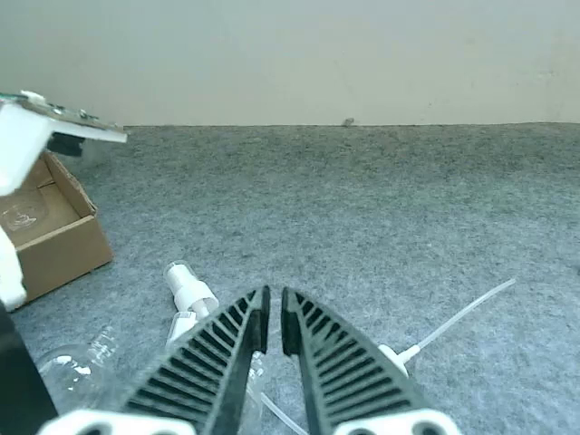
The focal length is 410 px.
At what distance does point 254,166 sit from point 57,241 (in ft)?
0.603

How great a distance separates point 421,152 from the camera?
1.299ft

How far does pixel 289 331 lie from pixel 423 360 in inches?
5.38

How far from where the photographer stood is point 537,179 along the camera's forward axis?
0.353m

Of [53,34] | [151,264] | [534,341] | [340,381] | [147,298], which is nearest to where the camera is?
[340,381]

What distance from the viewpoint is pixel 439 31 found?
1.260 ft

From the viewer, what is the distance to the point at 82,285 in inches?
11.10

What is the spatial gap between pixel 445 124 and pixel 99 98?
0.380 metres

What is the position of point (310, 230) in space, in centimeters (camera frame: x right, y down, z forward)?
(0.8, 0.9, 31.5)

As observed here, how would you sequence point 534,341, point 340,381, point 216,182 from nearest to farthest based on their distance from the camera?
point 340,381
point 534,341
point 216,182

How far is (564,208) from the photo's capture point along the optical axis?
1.052ft

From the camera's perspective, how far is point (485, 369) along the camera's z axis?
21.8 cm

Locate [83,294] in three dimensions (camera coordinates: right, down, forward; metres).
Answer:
(-0.145, 0.051, 0.275)

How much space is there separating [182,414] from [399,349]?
0.568 ft

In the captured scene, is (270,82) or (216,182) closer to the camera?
(216,182)

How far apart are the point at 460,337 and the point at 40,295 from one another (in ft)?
0.886

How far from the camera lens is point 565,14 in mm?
366

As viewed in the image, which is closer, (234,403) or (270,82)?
(234,403)

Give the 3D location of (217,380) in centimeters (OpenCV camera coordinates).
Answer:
(-1.8, 3.6, 9.0)

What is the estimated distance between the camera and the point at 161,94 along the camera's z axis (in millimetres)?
446

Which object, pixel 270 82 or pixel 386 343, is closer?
pixel 386 343

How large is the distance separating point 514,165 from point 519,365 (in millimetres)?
213

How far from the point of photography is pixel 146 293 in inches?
10.78
